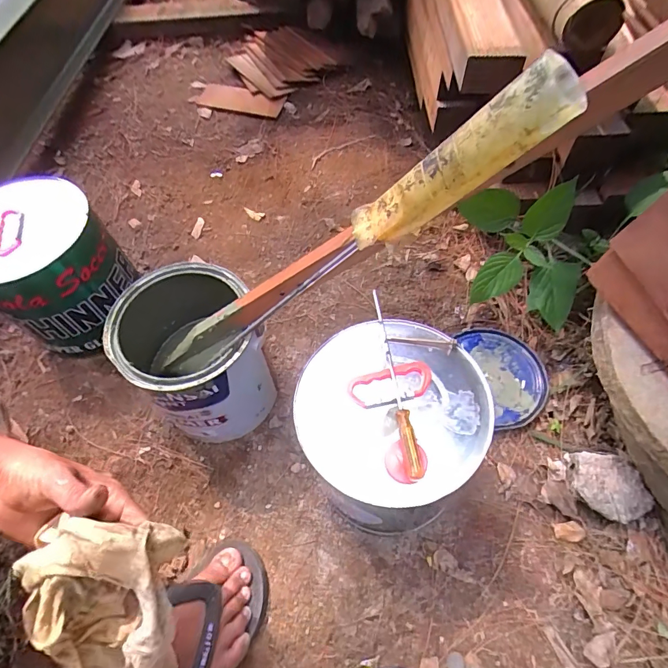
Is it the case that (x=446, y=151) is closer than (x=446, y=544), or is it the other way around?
(x=446, y=151)

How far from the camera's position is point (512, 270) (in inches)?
22.83

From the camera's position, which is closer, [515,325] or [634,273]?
[634,273]

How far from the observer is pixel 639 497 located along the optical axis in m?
0.502

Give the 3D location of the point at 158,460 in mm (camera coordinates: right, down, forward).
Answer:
(-246, 177, 598)

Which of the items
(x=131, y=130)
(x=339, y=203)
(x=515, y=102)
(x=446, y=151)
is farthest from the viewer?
(x=131, y=130)

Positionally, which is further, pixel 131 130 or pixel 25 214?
pixel 131 130

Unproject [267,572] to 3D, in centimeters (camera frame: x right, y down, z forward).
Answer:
(-8.1, 29.3, 52.6)

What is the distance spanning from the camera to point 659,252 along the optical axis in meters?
0.434

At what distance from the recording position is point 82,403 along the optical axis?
656mm

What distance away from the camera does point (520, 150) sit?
20.4 centimetres

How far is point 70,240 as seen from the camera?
0.577m

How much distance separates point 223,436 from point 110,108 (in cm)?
90.2

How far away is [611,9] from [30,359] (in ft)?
3.018

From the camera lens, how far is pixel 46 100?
1035 mm

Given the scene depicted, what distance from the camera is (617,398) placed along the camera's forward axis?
464 millimetres

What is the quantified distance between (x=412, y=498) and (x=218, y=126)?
37.00 inches

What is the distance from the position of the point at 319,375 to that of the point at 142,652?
25.8cm

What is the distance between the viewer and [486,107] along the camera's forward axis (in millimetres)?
200

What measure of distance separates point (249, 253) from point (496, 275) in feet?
1.406

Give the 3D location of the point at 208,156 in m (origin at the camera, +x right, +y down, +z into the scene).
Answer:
(-0.268, -0.377, 0.911)

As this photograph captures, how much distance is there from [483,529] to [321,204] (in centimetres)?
62.5

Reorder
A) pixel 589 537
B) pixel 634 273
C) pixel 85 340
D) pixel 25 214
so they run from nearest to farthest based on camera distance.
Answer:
pixel 634 273 → pixel 589 537 → pixel 25 214 → pixel 85 340
